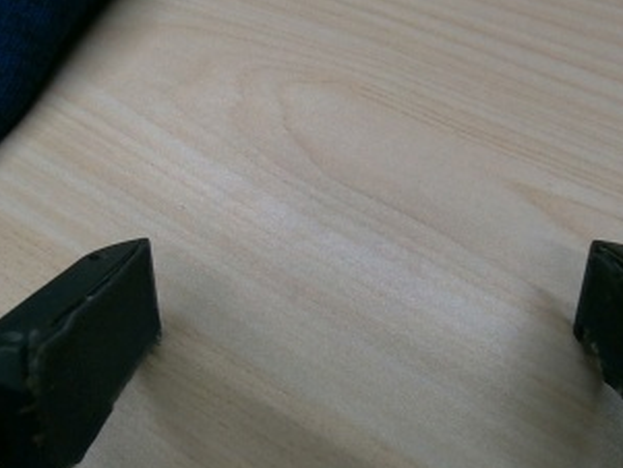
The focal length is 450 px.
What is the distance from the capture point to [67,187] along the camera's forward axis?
0.118 m

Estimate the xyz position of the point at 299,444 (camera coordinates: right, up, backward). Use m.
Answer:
(-0.002, -0.042, -0.089)

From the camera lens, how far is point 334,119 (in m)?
0.125

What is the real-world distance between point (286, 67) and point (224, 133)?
0.097 ft

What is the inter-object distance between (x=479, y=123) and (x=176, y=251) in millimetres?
87

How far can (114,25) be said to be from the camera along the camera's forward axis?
0.145 metres

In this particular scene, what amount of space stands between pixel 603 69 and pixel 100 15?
0.519 feet

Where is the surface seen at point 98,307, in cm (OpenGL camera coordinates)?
(-3.1, -1.1, -6.7)

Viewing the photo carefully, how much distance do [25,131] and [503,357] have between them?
0.136 m

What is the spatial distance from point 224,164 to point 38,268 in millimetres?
51

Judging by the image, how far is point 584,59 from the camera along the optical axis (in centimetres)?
13.2

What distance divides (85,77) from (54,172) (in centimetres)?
3.4

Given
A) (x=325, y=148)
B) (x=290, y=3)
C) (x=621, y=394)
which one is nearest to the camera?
(x=621, y=394)

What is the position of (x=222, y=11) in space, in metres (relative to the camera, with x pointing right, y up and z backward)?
(-0.029, 0.073, -0.146)

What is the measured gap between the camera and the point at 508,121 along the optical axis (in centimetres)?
12.3

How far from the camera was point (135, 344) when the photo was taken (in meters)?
0.077

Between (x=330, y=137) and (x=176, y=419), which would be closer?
(x=176, y=419)

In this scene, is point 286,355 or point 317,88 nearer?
point 286,355

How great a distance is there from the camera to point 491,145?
0.391ft

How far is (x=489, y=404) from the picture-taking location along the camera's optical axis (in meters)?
0.091

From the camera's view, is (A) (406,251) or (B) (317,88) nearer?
(A) (406,251)

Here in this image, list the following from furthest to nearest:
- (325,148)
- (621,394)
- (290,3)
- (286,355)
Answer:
(290,3)
(325,148)
(286,355)
(621,394)

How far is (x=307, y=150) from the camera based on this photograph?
0.395 feet
